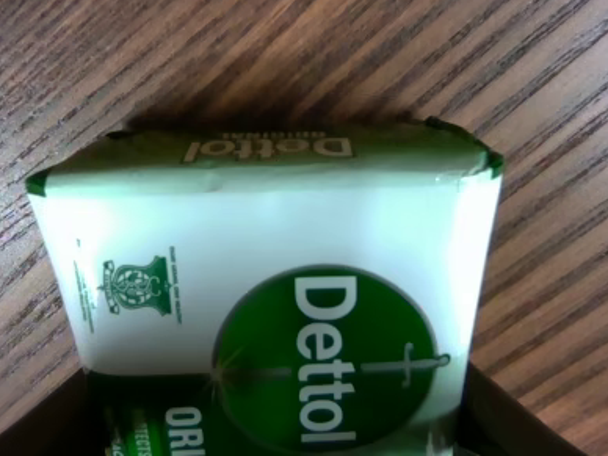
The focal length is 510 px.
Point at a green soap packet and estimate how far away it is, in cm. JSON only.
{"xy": [268, 254], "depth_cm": 5.9}
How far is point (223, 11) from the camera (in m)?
0.076
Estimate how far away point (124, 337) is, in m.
0.063
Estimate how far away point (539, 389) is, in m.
0.098
